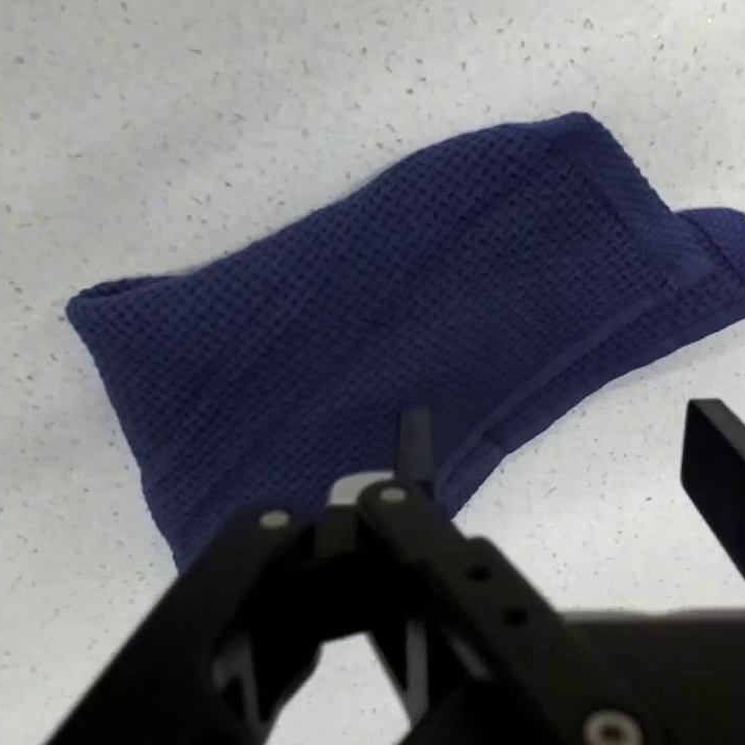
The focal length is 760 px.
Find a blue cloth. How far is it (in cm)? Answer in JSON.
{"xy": [502, 275], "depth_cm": 26.8}
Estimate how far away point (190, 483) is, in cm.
29.6
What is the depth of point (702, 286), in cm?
27.6
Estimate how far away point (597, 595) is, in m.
0.380
